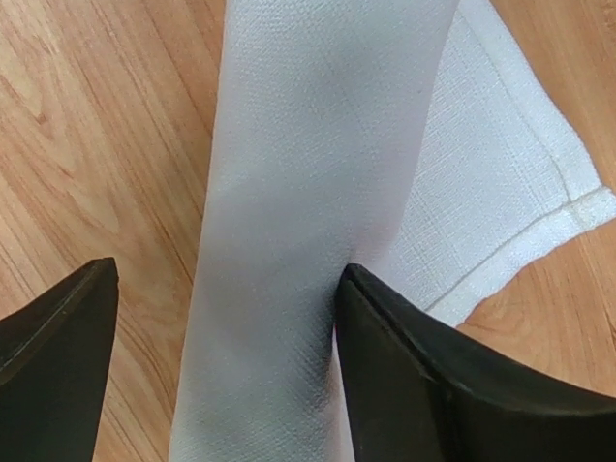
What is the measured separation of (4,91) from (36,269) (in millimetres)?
48

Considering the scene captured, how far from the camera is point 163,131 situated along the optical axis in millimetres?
161

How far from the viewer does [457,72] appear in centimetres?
17.4

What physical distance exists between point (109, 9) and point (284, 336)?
91 millimetres

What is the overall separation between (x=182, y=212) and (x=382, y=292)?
0.068m

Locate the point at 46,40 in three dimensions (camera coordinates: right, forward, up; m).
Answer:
(-0.065, 0.148, 0.048)

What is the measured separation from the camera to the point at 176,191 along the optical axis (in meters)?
0.166

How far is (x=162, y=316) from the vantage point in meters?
0.175

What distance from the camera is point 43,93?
151 mm

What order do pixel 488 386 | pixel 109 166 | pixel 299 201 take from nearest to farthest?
pixel 488 386
pixel 299 201
pixel 109 166

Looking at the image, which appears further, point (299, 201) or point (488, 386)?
point (299, 201)

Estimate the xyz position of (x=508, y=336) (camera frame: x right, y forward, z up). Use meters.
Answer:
(0.061, 0.204, -0.032)

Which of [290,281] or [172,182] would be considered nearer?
[290,281]

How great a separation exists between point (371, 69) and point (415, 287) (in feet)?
0.251

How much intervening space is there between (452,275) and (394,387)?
0.326 feet

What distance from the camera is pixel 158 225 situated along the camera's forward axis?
0.550 ft

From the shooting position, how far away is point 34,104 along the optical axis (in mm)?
151

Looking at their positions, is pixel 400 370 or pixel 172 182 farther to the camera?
pixel 172 182

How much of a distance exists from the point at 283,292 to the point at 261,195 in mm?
23

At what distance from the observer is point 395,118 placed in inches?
5.57

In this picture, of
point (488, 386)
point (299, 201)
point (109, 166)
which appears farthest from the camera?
point (109, 166)

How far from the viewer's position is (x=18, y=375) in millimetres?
80

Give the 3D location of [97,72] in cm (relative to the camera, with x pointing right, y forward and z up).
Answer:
(-5.4, 15.3, 4.1)
